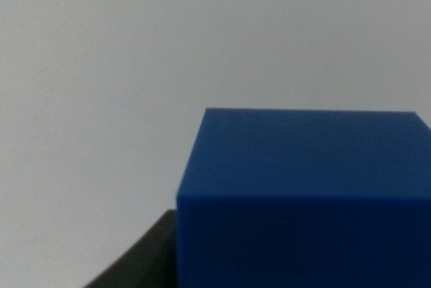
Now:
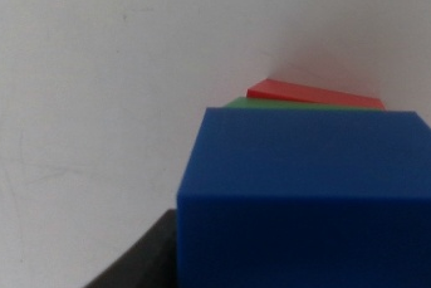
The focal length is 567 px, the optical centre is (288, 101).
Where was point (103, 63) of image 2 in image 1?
out of view
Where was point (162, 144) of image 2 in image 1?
out of view
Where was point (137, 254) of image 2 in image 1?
on the gripper
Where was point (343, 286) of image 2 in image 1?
moved
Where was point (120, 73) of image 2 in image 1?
out of view
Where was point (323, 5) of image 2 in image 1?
out of view
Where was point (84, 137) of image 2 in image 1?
out of view
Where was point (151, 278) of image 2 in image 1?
on the gripper
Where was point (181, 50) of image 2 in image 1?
out of view
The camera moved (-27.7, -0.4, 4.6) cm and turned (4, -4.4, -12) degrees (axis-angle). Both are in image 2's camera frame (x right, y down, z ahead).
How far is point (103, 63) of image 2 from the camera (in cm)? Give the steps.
Match in image 1: out of view, so can't triangulate
Estimated depth ≈ 24.4 cm
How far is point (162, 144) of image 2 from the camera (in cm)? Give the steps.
Match in image 1: out of view, so can't triangulate
Estimated depth ≈ 24.9 cm
